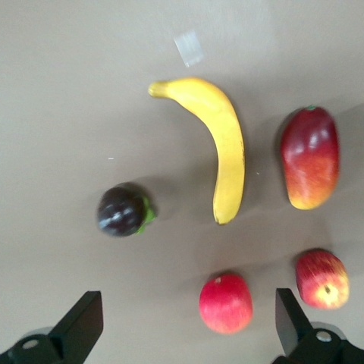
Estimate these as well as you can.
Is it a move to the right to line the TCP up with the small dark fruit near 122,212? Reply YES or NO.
NO

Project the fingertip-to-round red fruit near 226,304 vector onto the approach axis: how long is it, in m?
0.214 meters

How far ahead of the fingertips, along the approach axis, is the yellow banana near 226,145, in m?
0.173 meters

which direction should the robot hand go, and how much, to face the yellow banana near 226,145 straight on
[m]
Right 0.029 meters / up 0.092 meters

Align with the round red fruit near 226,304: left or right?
Right

